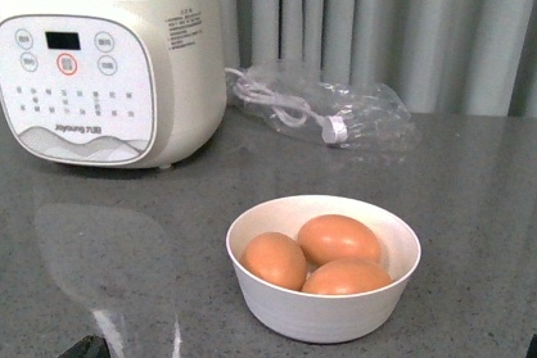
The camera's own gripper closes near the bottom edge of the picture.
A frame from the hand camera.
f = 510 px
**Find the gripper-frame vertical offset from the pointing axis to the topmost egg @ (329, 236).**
The gripper should go 3.9 in down.

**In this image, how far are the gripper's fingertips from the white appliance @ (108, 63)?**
Close to 15.7 in.

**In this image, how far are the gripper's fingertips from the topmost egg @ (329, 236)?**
Close to 9.4 in.

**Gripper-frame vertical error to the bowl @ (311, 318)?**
Shift 4.4 in down.

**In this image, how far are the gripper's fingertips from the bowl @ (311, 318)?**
Close to 7.3 in.

